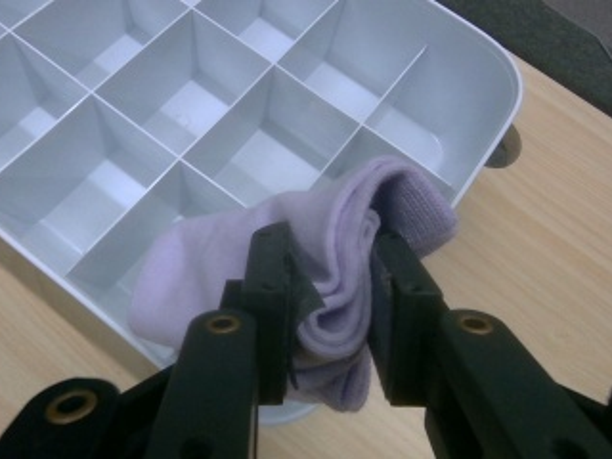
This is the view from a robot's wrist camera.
Locate the white divided tray and estimate the distance from the camera (millimeters).
(x=490, y=87), 243 millimetres
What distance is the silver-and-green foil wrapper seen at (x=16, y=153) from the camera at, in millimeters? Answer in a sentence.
The camera can't see the silver-and-green foil wrapper from here.
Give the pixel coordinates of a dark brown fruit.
I can't find the dark brown fruit in this picture.
